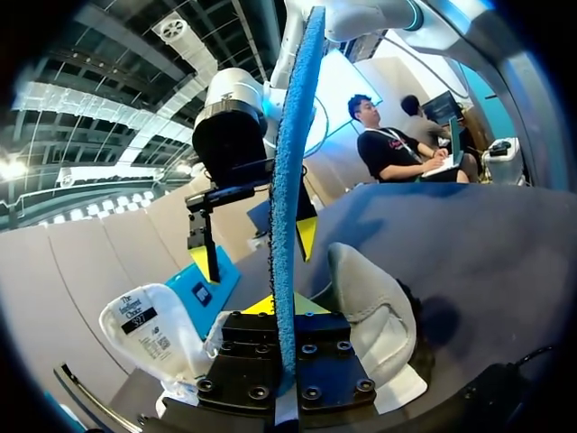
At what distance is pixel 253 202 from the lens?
2.419m

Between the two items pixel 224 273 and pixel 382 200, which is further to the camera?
pixel 224 273

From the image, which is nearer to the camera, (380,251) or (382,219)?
(380,251)

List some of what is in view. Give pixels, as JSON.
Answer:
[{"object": "white mesh trainer", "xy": [374, 320]}, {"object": "teal cardboard shoebox", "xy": [216, 287]}, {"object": "dark grey desk", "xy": [488, 244]}]

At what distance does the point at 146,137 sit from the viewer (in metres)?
4.500

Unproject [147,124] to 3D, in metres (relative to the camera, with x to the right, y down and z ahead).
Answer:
(-4.283, -2.949, 4.145)

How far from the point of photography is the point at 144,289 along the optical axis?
0.116m

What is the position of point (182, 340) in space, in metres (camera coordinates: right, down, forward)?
(-0.086, 0.098, 0.117)

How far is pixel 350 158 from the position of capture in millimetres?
1790

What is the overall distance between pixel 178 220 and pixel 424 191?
8.631 ft

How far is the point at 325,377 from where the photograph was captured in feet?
0.160

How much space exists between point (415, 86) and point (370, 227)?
8.094ft

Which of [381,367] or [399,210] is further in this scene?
[399,210]

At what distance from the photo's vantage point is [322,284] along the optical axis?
31.2cm

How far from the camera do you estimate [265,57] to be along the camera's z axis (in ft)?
15.552

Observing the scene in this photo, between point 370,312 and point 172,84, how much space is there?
6765 millimetres

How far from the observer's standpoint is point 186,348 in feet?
0.379

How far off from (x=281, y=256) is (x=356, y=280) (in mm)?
49
